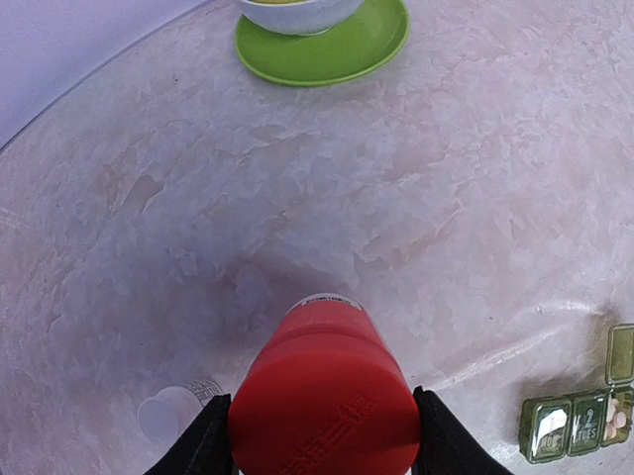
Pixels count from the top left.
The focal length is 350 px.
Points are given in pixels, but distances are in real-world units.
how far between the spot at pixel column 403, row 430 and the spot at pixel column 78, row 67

~47.8 cm.

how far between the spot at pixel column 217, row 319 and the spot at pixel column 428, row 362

~14.0 cm.

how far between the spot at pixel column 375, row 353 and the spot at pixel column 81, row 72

~45.9 cm.

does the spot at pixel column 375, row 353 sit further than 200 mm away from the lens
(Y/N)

N.

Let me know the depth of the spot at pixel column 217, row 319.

~22.5 cm.

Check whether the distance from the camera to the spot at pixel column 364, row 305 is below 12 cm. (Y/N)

N.

